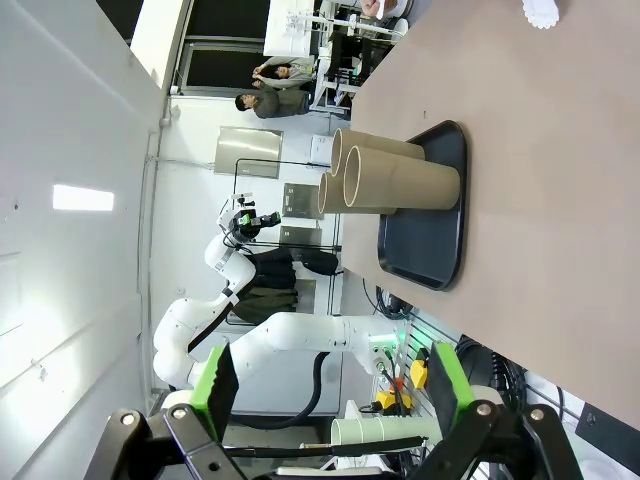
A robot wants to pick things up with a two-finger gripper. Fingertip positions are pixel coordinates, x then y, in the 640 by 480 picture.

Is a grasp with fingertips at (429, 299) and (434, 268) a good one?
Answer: Yes

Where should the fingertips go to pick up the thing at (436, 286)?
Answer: [[442, 143], [443, 117]]

